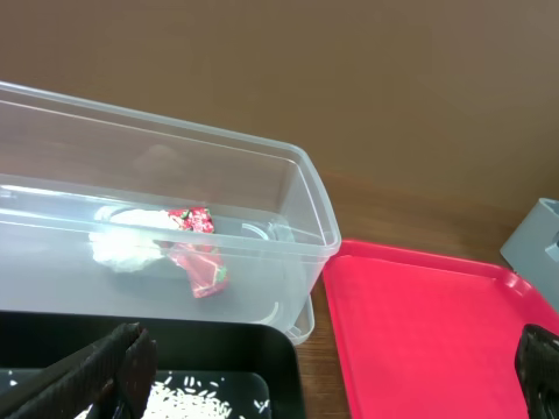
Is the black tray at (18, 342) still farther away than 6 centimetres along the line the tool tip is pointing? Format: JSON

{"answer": true}

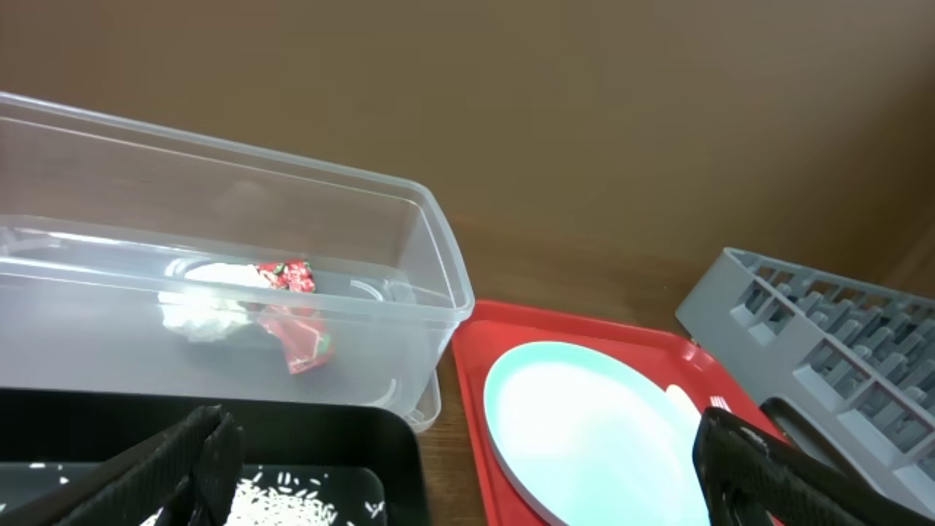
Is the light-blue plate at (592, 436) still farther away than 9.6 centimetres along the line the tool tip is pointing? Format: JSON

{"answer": true}

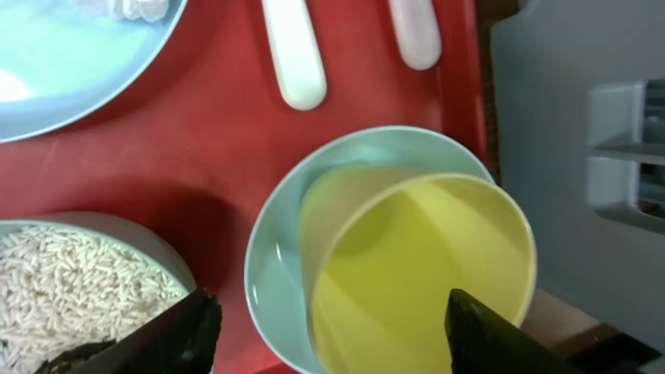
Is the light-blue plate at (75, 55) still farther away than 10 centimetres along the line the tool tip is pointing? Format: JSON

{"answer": false}

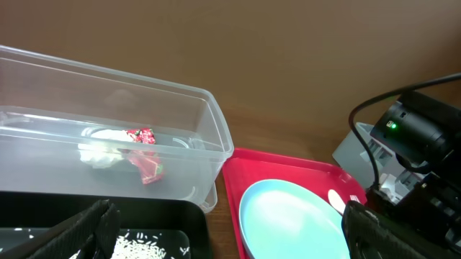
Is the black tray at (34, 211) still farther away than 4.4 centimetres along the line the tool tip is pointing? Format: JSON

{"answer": true}

